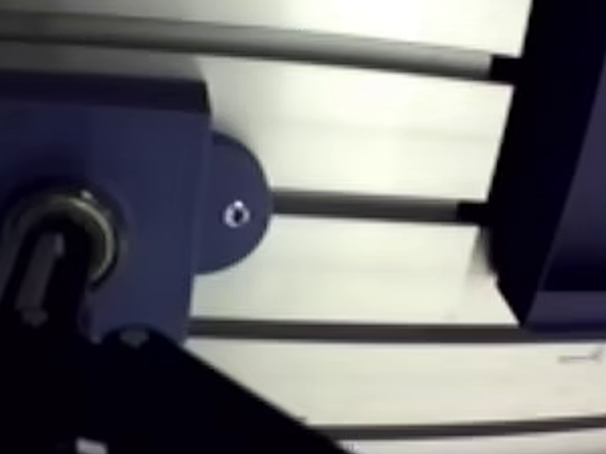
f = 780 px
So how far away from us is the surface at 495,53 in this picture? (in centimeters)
The camera is 22.7 centimeters from the surface at 495,53.
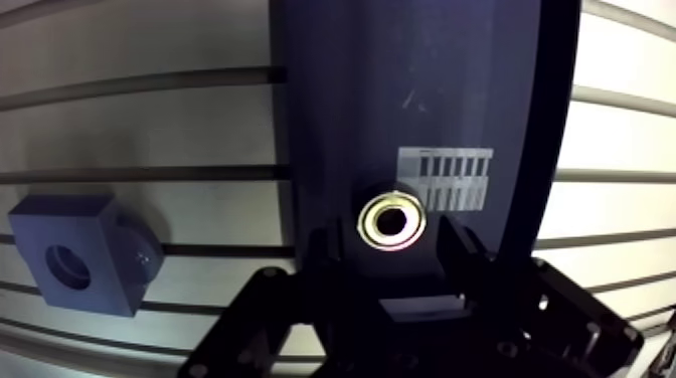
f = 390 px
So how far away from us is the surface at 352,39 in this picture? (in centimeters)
The camera is 15.9 centimeters from the surface at 352,39.
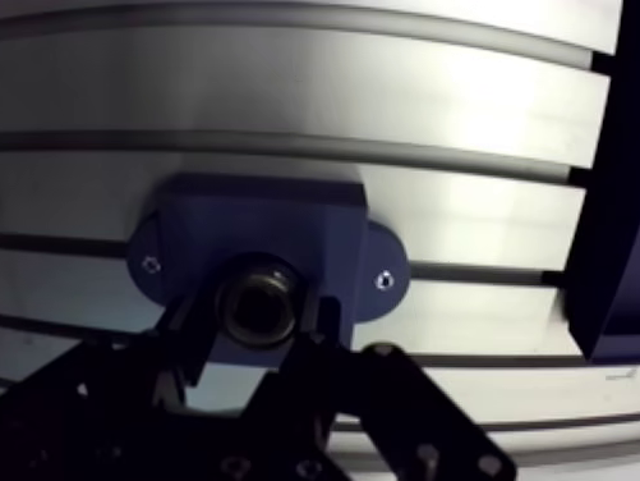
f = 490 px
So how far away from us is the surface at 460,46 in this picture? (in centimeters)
The camera is 16.5 centimeters from the surface at 460,46.
